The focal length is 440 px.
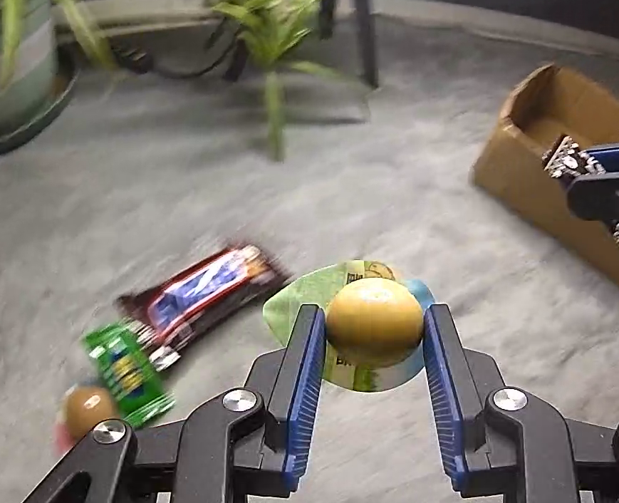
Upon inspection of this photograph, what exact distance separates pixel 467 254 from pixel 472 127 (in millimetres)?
145

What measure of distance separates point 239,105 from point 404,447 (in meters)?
0.27

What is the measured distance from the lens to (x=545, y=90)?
35.9 centimetres

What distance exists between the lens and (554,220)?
27.5 centimetres

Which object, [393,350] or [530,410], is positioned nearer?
[530,410]

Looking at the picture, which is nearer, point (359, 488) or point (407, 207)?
point (359, 488)

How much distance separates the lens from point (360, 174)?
0.30m

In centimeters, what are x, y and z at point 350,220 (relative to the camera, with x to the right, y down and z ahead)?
(2.5, -1.9, 27.4)

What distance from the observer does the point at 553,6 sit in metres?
0.52

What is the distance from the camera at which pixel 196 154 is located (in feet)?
0.95

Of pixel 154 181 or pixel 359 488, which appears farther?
pixel 154 181

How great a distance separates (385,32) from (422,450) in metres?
0.42

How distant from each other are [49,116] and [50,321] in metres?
0.17

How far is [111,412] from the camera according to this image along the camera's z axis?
174 mm

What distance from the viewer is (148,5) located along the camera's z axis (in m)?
0.38

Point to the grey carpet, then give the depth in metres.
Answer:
(27,229), 0.233 metres

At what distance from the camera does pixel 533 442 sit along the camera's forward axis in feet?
0.21

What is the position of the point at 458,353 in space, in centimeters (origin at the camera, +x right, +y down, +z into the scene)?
(3.4, 2.4, 9.6)
